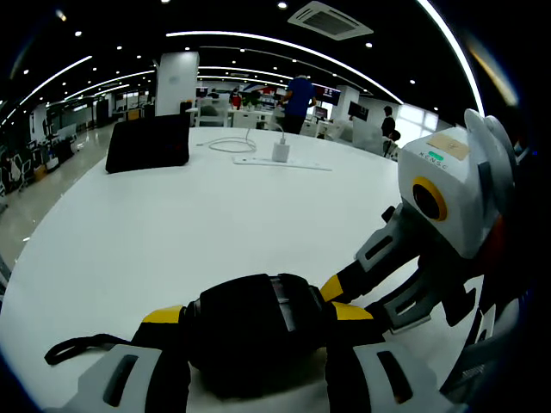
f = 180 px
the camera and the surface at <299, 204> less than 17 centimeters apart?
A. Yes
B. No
B
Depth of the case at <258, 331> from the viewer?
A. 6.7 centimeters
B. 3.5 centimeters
A
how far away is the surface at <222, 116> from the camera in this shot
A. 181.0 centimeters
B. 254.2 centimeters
B
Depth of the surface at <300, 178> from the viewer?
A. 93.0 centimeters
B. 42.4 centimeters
B
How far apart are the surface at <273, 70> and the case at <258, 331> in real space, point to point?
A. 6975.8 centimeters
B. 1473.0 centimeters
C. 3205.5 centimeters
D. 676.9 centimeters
D
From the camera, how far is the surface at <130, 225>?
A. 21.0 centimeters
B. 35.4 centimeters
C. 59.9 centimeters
A
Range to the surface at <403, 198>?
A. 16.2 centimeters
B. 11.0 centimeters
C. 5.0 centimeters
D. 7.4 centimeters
B
